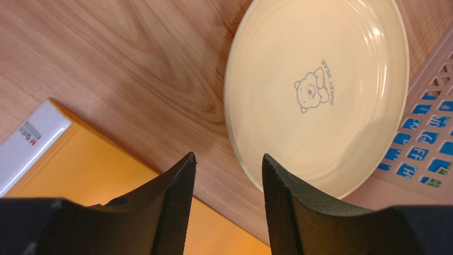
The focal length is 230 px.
Q: Which way in the image, up or down, should the robot move the tan plate at (316, 77) to put it at the organizer at (414, 167)?
A: down
Q: Left or right: which way does the organizer at (414, 167) travel to reach the tan plate at (316, 77) in this shot?
A: left
